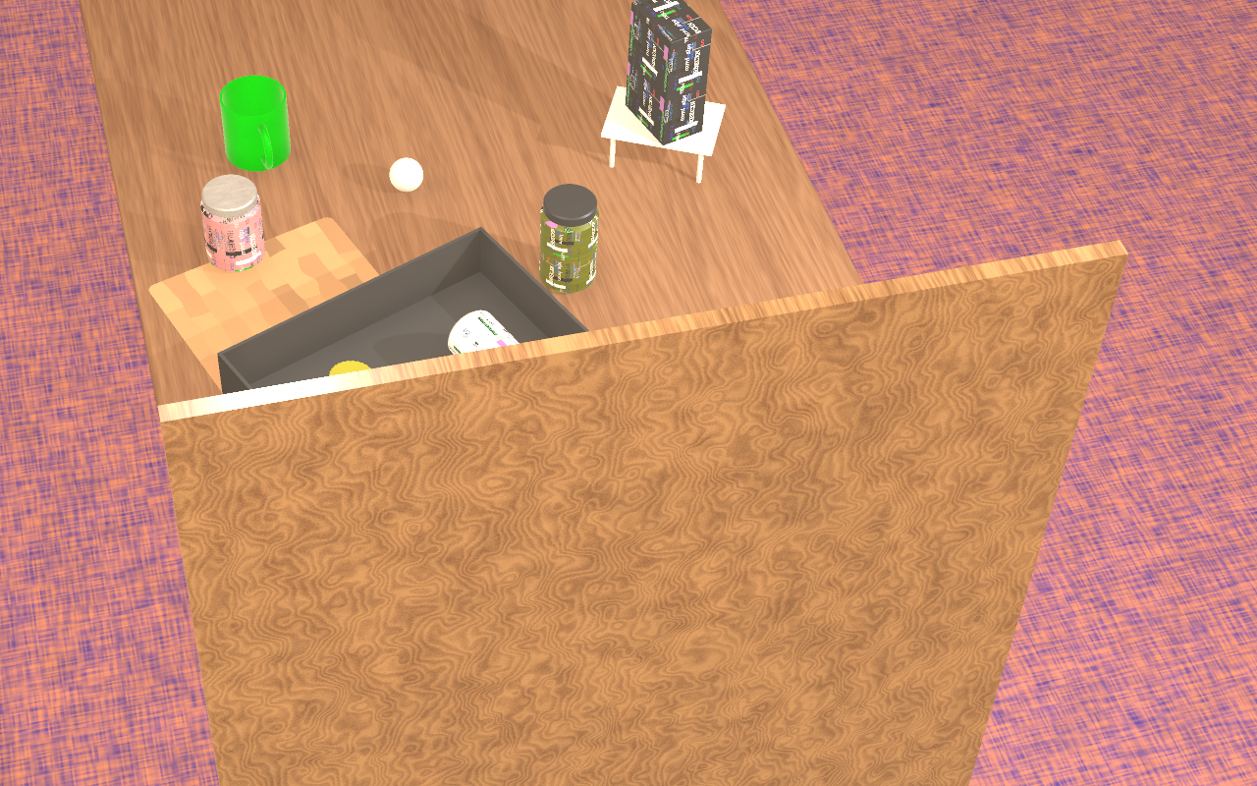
What is the length of the jar seen at (232, 223) at its widest or tallest, whichever is longer, in meters? Answer in JSON.
Answer: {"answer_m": 0.12}
Edge to edge, how wide is the jar seen at (232, 223), in meters? Answer in JSON.
Answer: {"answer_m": 0.07}
In this image, is the mug seen at (255, 123) narrower than 0.04 m? Answer in JSON.
Answer: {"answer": false}
Looking at this picture, how long is the mug seen at (255, 123), in meters? Answer in JSON.
Answer: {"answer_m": 0.13}
